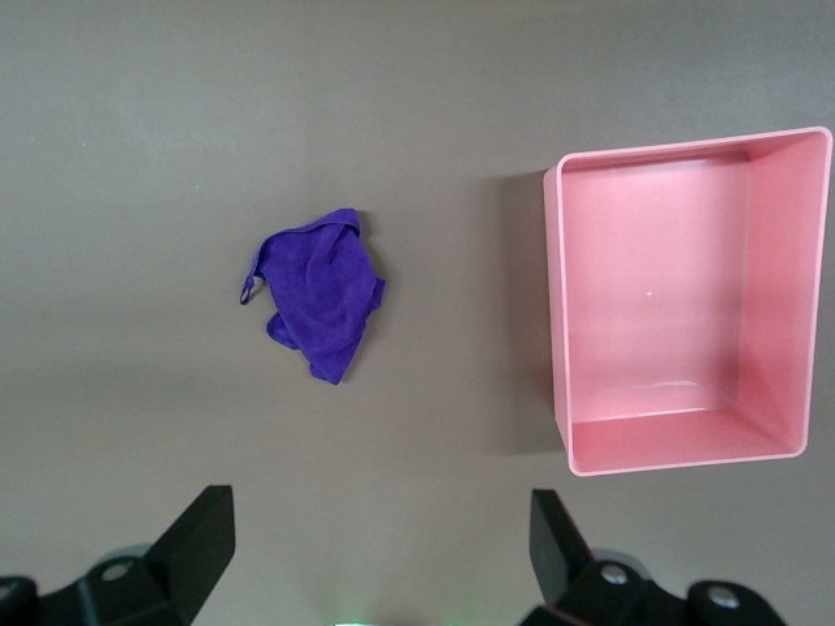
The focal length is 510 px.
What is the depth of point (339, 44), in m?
0.523
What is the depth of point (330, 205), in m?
0.565
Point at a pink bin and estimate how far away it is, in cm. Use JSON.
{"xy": [685, 247], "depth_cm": 55.9}
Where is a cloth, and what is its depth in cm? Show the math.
Position in the image: (315, 266)
Endpoints: (258, 253), (371, 312)
Span in pixels = √((371 - 258)² + (312 - 253)²) = 127 px
Physical span ≈ 14.3 cm
Distance = focal length · physical span / span in pixels = 510 · 14.3 / 127 = 57.4 cm
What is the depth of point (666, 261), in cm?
56.3
